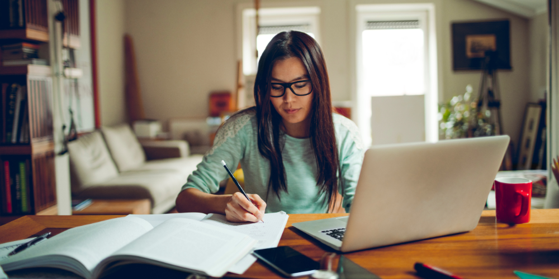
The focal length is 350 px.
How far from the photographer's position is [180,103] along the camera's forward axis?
4801 millimetres

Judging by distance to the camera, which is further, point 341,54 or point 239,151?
point 341,54

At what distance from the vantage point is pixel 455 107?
4.16 meters

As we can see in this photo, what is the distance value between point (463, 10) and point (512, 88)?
45.7 inches

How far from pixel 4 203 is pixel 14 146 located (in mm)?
400

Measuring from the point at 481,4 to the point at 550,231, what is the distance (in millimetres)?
4488

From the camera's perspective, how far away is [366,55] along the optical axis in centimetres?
477

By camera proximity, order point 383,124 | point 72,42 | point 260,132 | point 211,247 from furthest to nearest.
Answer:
point 72,42
point 383,124
point 260,132
point 211,247

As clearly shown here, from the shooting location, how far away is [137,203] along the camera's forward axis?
258cm

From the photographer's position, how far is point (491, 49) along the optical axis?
4406 millimetres

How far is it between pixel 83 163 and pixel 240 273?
104 inches

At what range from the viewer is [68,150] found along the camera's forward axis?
8.92ft

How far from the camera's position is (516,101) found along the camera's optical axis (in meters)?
4.43

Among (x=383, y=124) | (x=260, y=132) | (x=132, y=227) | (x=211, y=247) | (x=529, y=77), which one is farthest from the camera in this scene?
(x=529, y=77)

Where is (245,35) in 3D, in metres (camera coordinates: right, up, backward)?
(-0.46, 1.42, -4.81)

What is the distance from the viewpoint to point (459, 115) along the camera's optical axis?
4.09 meters

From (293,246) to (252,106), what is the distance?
766 millimetres

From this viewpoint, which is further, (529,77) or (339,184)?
(529,77)

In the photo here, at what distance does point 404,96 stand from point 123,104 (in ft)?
12.1

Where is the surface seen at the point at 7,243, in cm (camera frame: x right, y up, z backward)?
(-61, -24, -80)

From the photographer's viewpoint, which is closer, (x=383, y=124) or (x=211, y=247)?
(x=211, y=247)

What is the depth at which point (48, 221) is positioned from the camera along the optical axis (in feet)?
3.22

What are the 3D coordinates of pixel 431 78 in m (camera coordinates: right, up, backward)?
(2.00, 0.80, -4.67)
